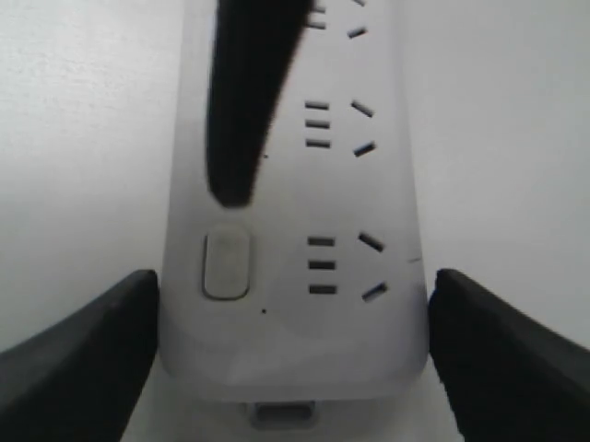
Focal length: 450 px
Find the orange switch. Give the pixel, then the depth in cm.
not found

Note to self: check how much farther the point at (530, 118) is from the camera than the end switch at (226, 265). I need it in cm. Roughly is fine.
6 centimetres

